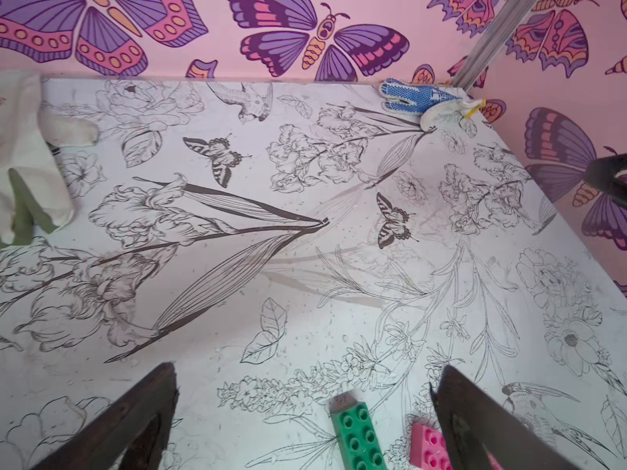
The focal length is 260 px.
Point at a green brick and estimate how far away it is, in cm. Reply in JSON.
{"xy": [358, 435], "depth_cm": 23.7}
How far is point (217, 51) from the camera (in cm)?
43.9
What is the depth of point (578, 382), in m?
0.337
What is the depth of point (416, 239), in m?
0.384
